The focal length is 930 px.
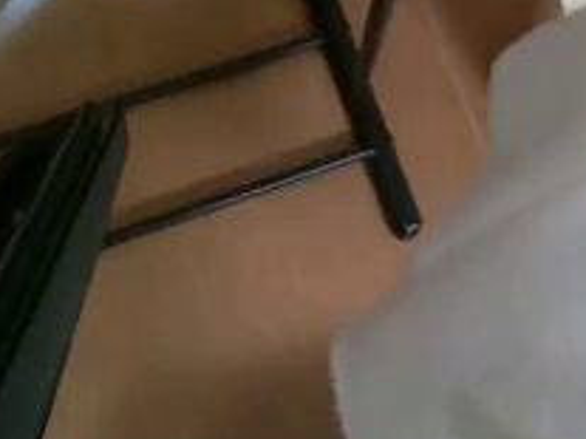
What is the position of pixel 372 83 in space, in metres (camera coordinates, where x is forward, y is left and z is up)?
(1.234, -0.107, 0.183)

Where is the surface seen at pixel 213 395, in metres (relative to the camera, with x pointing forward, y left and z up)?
(1.158, 0.093, -0.209)

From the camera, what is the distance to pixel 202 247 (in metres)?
1.191

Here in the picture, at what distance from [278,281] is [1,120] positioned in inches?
15.93

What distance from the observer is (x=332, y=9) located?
1.225 m

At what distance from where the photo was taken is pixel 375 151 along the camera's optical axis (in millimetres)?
1192

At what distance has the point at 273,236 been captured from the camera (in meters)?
1.195

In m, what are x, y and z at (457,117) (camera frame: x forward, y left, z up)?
(1.231, -0.221, 0.139)

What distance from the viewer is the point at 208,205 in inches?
47.06

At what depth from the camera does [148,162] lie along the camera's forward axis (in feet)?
3.966

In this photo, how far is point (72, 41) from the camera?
4.055 feet

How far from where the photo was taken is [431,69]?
124.3cm

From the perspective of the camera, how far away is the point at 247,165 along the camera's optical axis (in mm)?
1211
